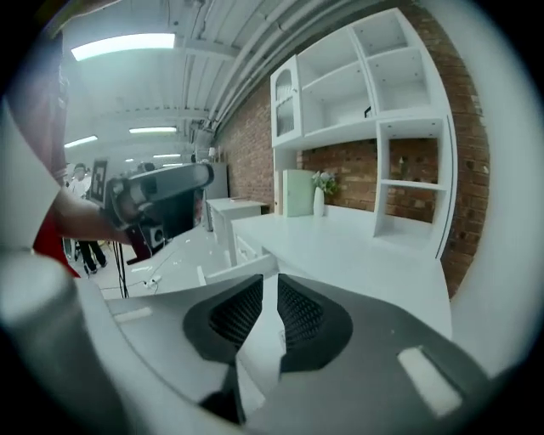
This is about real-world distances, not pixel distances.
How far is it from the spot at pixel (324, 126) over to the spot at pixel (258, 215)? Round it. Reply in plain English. A string stretched from the spot at pixel (324, 126) to the spot at pixel (258, 215) would measure 116 cm.
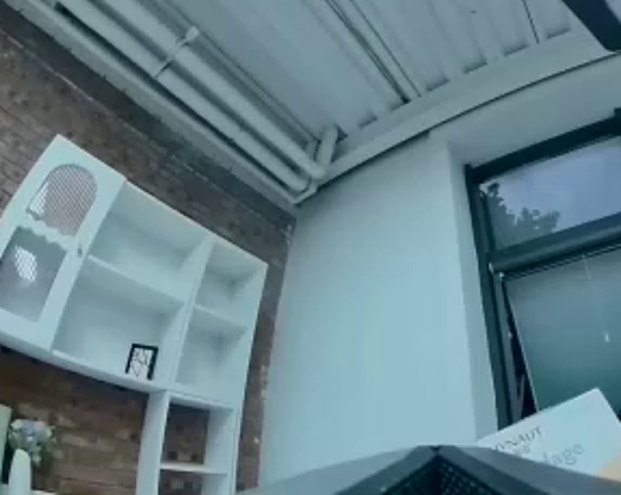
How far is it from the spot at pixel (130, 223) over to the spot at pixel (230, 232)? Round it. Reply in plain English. A string stretched from the spot at pixel (130, 223) to the spot at pixel (230, 232) would measure 59 cm.
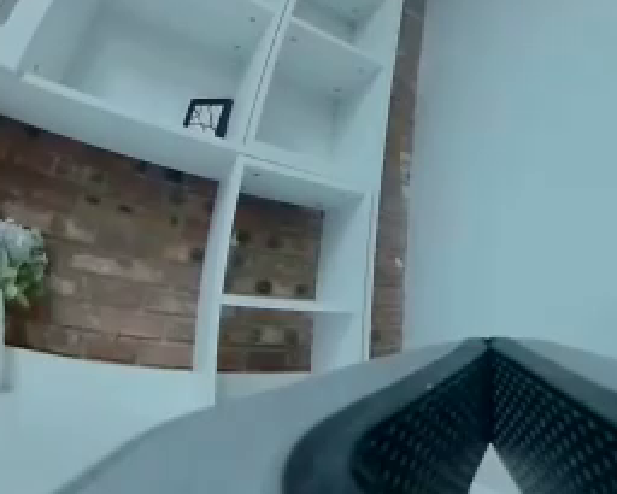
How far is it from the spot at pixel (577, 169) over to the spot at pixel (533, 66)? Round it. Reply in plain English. A string stretched from the spot at pixel (577, 169) to the spot at pixel (533, 66) would measure 36 cm.
